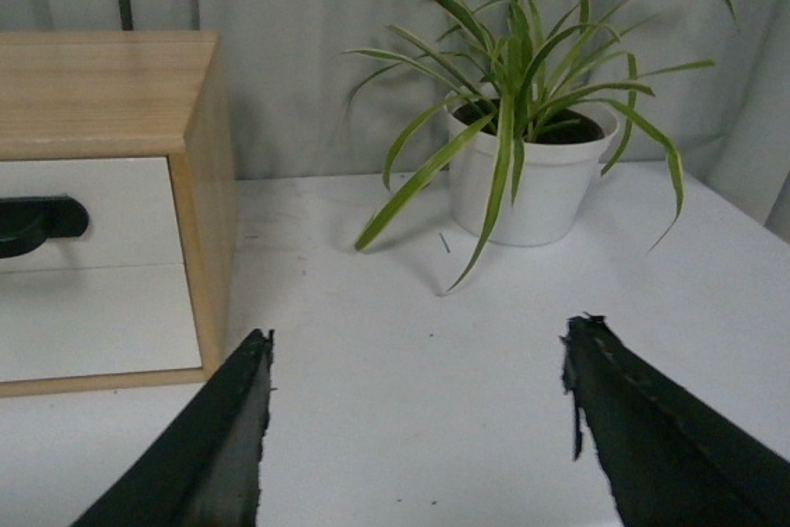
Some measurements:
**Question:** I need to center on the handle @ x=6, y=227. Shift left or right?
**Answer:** Left.

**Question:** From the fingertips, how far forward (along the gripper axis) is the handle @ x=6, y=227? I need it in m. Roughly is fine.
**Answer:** 0.19 metres.

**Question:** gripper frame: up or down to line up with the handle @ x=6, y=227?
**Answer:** Down.

